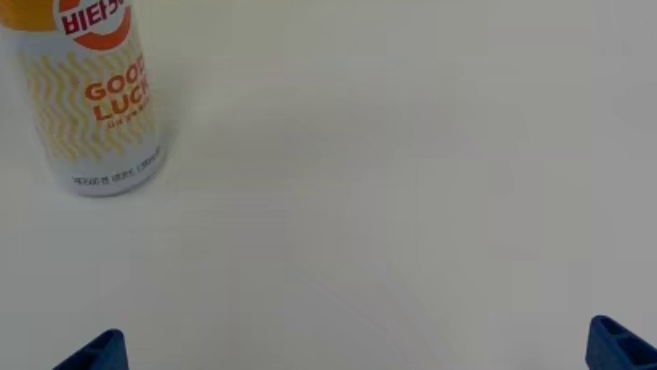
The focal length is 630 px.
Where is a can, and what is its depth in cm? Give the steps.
Position in the image: (85, 32)
Edges: (7, 41), (131, 14)
Size in pixels = √((131 − 7)² + (41 − 14)²) = 127 px
True size ≈ 4.6 cm
Depth = focal length × true size / size in pixels = 630 × 4.6 / 127 = 22.8 cm
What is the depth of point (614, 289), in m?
0.255
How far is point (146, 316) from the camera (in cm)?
23.9
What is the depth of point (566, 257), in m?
0.267
